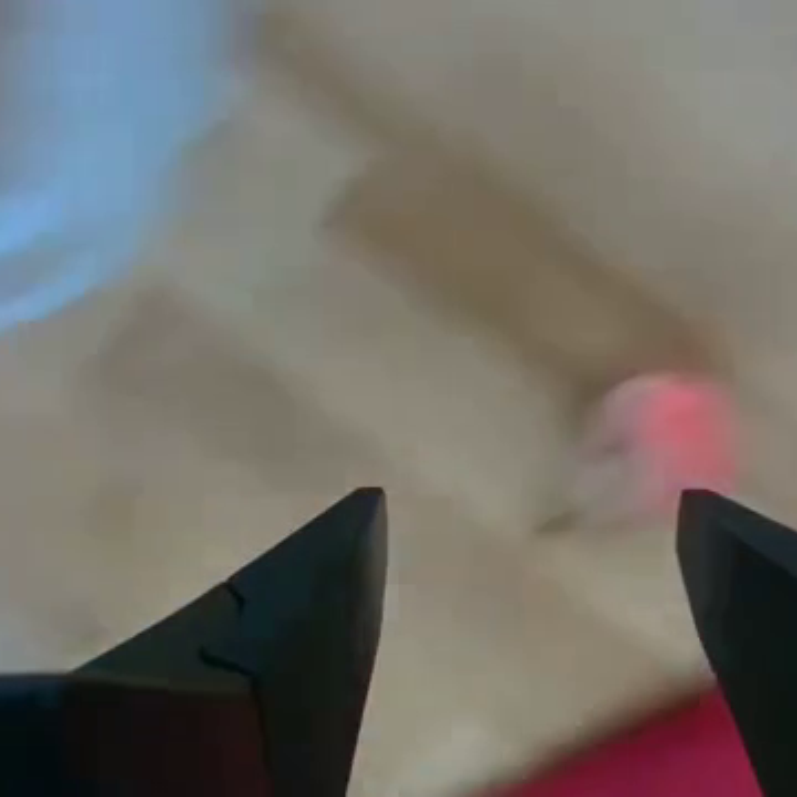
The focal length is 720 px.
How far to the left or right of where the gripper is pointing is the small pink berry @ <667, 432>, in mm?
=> From here, 26 mm right.
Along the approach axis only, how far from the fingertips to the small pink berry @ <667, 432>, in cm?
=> It's 3.7 cm.
